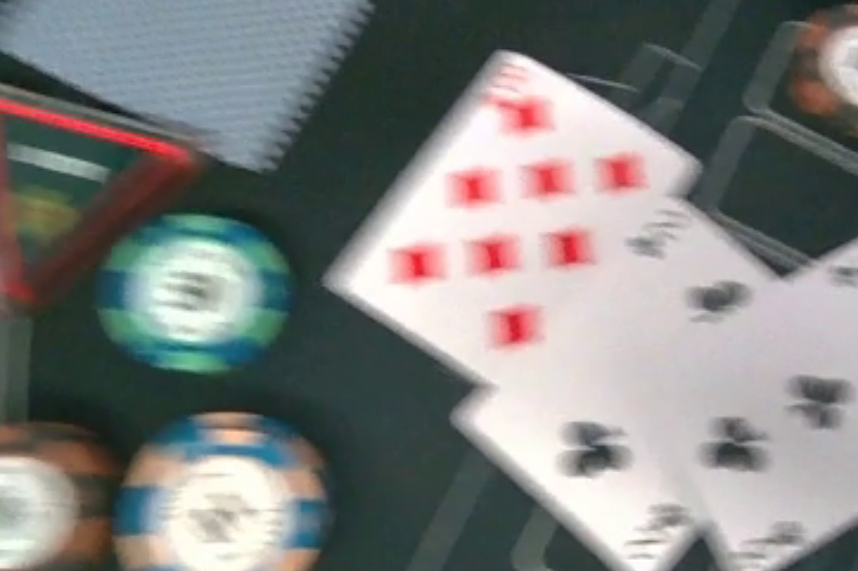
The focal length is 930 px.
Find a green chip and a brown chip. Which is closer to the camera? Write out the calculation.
Green chip: at (195, 292), depth ≈ 23.0 cm
Brown chip: at (3, 512), depth ≈ 20.8 cm
Depths: 20.8 < 23.0
Closer to the camera: brown chip
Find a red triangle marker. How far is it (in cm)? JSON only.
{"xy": [46, 181], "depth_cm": 24.1}
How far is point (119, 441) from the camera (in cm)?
23.1
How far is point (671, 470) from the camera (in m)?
0.234
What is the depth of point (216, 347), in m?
0.228
